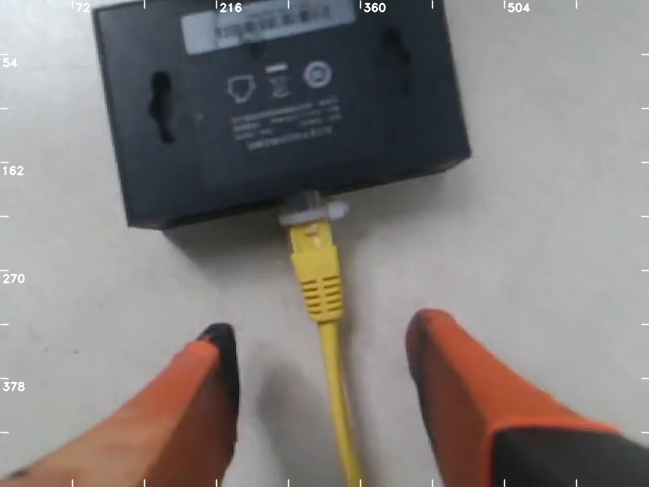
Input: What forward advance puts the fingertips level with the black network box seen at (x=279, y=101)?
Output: 15 millimeters
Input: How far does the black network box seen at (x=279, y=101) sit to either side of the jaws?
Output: 11 millimeters left
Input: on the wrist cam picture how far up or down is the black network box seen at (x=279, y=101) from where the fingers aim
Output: 60 millimeters up
